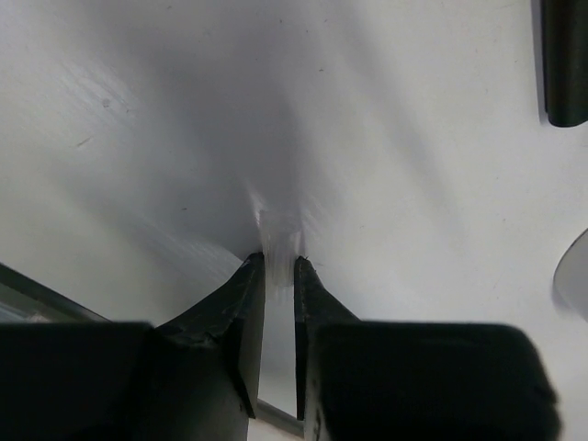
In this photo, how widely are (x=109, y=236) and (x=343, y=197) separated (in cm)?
8.7

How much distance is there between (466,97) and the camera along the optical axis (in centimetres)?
12.3

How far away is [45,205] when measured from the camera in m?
0.118

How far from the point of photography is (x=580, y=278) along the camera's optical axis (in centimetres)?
18.2

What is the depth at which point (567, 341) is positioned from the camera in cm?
25.3

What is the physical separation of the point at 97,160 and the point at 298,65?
0.068m

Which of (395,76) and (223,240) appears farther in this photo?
(223,240)

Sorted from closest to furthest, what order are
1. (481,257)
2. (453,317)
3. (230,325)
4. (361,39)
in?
(230,325) < (361,39) < (481,257) < (453,317)

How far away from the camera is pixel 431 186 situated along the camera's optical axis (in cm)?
14.4

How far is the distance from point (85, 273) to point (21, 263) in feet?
0.069

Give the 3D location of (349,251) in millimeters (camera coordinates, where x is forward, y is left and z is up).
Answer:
(157, -24, -12)

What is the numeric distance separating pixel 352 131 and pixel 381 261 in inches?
2.64

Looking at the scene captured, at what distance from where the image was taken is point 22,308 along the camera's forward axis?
0.458ft

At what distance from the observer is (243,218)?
136 mm

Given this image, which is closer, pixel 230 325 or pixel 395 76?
pixel 230 325

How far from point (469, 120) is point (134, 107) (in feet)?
0.370

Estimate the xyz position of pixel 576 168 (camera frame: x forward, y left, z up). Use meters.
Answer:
(0.154, -0.122, 0.024)

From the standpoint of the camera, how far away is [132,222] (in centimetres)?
12.8

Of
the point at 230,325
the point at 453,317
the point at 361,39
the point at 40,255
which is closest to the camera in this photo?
the point at 230,325

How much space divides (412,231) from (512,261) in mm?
68

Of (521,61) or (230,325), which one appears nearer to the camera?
(230,325)

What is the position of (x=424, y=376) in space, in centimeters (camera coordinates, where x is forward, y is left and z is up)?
(3.2, -1.1, -1.3)

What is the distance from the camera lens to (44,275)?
5.27 inches
